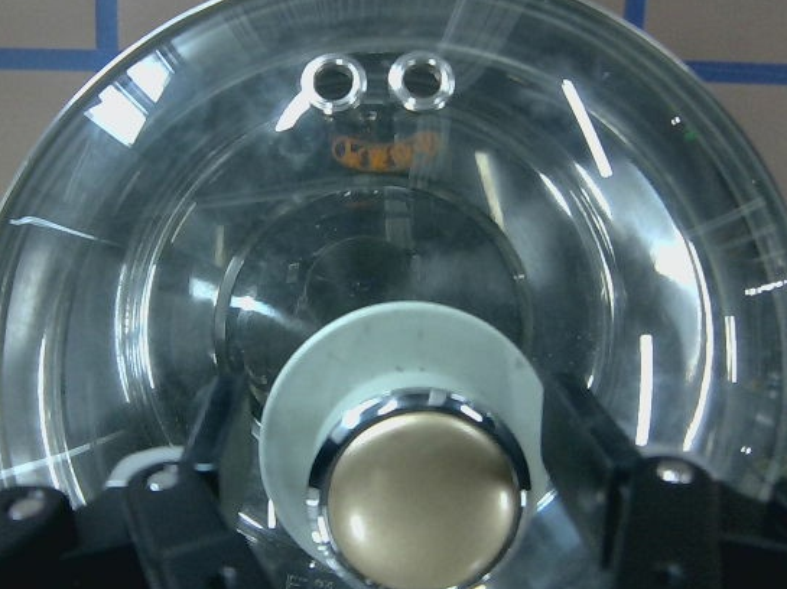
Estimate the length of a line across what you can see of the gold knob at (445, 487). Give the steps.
True size ≈ 3.8 cm
Edge pixels: (335, 549), (507, 454)
Apparent size = √((507 − 335)² + (549 − 454)²) = 196 px
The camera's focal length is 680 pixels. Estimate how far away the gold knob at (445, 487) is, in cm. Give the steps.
Distance = focal length × true size ÷ apparent size = 680 × 3.8 ÷ 196 = 13.2 cm
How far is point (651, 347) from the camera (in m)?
0.211
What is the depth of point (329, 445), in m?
0.133
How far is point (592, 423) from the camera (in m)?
0.127
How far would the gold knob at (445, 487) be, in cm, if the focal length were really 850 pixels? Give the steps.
Distance = focal length × true size ÷ apparent size = 850 × 3.8 ÷ 196 = 16.5 cm
